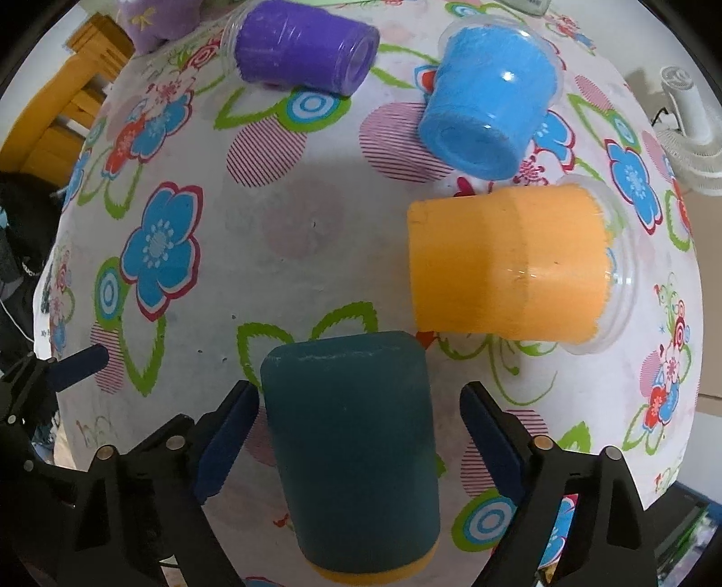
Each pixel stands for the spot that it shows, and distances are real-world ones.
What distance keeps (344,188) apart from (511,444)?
0.140 meters

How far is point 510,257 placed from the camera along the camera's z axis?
7.7 cm

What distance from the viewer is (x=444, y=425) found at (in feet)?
0.434

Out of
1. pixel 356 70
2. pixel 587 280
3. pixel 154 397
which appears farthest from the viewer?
pixel 154 397

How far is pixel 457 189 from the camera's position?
13.7 cm

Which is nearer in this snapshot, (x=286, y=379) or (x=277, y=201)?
(x=286, y=379)

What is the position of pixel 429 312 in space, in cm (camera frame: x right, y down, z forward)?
(2.4, 0.1, 9.3)

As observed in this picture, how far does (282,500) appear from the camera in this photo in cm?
13.7

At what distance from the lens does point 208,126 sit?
0.153 m

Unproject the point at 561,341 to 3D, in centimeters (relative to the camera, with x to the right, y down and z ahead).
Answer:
(8.0, 1.3, 8.8)

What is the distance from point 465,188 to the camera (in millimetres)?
137

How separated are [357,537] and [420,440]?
0.151 ft

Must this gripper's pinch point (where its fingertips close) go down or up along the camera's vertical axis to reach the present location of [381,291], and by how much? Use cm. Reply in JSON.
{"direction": "up", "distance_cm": 4.5}

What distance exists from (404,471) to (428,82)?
22.4 centimetres

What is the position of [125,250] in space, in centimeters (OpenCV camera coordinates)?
(-17.9, -4.5, 15.4)

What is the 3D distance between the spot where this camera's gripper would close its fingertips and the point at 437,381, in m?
0.039

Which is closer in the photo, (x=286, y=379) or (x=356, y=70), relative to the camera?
(x=286, y=379)

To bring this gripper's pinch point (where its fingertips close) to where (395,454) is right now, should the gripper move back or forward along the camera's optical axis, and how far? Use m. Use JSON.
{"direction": "back", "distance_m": 0.046}

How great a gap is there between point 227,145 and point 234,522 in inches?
10.30

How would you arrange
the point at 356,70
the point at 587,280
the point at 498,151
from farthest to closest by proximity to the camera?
1. the point at 356,70
2. the point at 498,151
3. the point at 587,280

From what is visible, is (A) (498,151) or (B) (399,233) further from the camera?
(B) (399,233)

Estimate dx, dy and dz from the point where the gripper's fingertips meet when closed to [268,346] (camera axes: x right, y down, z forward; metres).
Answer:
(-0.049, -0.017, 0.012)

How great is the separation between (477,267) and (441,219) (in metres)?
0.021

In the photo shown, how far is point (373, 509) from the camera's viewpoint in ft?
0.262

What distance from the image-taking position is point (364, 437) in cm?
8.3

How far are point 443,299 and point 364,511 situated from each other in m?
0.080

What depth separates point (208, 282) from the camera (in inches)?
5.74
